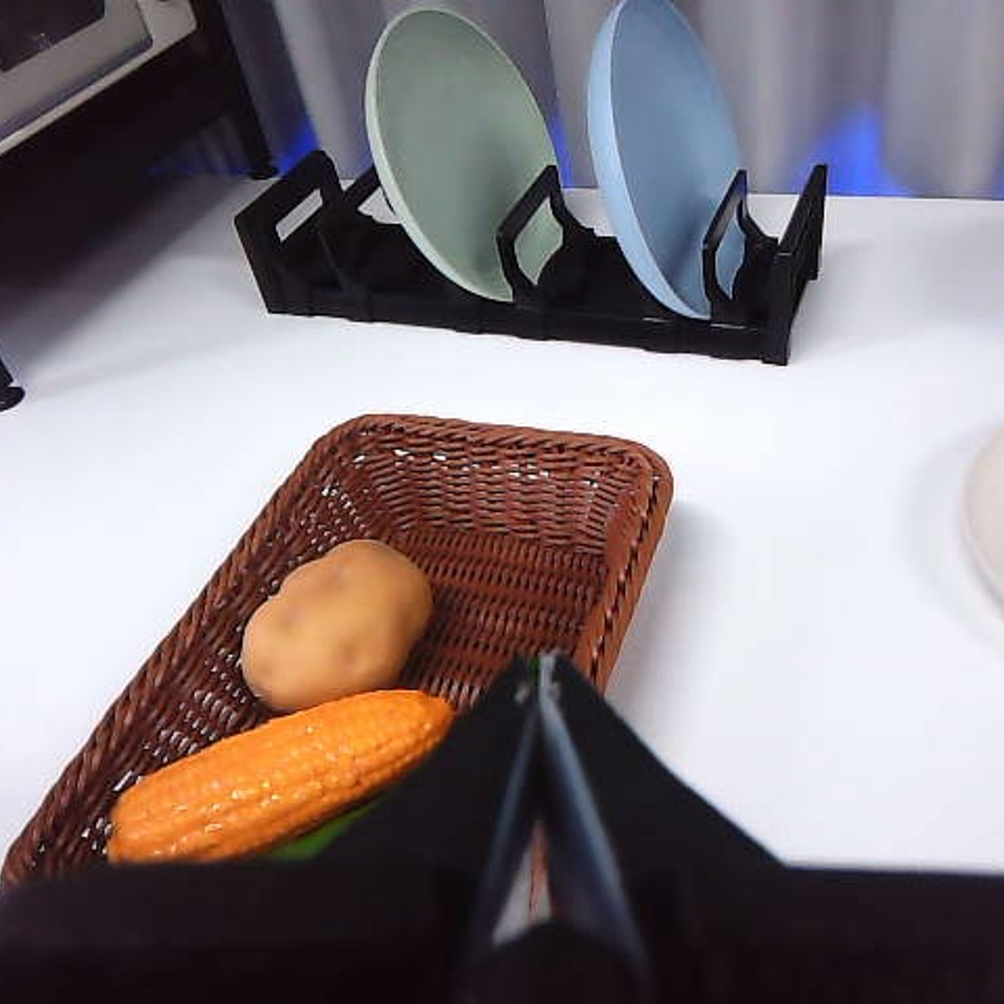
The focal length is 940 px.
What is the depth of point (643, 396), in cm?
59.1
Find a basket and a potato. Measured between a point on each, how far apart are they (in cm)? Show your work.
Basket: at (544, 463), depth ~ 46.9 cm
Potato: at (339, 624), depth ~ 39.1 cm
Offset across the image ~ 11.0 cm
Depth offset = 46.9 - 39.1 = 7.8 cm
Distance = sqrt(offset across the image**2 + depth offset**2) = sqrt(11.0**2 + 7.8**2) = 13.5 cm
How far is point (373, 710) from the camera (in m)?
0.377
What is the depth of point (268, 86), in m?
0.833
